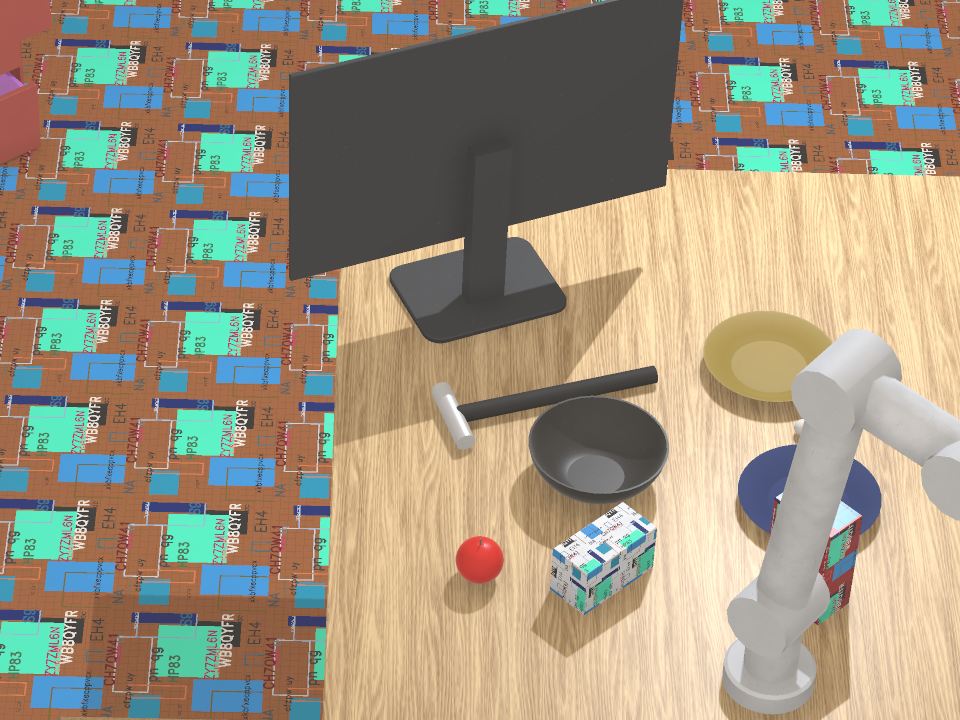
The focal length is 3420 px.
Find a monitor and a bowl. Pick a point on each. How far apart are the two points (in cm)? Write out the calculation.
Monitor: pixel (479, 153), depth ≈ 468.2 cm
Bowl: pixel (598, 449), depth ≈ 465.7 cm
Offset in the image plane ≈ 43.5 cm
Depth offset = 468.2 - 465.7 = 2.5 cm
Straight-line distance = sqrt(offset in the image plane^2 + depth offset^2) = sqrt(43.5^2 + 2.5^2) = 43.6 cm
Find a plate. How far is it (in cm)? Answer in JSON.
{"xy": [762, 353], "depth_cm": 481.6}
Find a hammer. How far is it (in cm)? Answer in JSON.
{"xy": [529, 400], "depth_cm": 470.1}
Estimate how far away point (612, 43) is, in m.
4.681
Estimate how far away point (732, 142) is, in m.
6.325
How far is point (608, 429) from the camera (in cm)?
466.1
